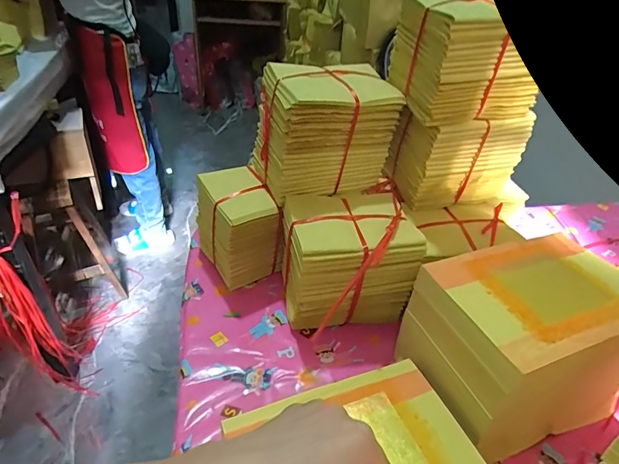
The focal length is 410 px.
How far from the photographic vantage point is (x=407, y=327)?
51.5 cm

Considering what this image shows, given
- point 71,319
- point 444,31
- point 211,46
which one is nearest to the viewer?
point 444,31

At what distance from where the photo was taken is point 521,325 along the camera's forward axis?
41.8cm

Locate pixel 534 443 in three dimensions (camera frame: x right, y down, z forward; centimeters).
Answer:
(26.4, 24.9, 48.0)

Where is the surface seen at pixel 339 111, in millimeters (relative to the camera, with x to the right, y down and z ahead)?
(38, -150, 508)

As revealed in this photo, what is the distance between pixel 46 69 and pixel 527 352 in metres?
1.372

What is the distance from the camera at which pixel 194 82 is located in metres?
2.586

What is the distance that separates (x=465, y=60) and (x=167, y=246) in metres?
1.579

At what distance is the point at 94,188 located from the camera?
142.4 cm

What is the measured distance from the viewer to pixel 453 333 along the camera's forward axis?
44.4 cm

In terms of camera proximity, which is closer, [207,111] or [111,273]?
[111,273]

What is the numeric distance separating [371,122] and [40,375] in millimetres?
1301

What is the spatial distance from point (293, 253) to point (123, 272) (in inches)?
52.45

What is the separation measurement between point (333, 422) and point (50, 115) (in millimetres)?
1477

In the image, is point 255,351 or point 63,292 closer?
point 255,351

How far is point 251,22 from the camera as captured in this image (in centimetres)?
236.2

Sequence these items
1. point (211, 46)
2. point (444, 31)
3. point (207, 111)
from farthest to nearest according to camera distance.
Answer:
point (207, 111), point (211, 46), point (444, 31)

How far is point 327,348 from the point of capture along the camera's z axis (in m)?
0.558

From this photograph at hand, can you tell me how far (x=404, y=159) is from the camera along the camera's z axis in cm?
61.0

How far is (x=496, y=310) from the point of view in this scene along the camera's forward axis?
0.433 m

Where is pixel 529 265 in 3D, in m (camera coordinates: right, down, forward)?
(0.267, 0.041, 0.496)

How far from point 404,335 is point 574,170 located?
940 millimetres

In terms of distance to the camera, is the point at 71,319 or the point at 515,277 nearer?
the point at 515,277
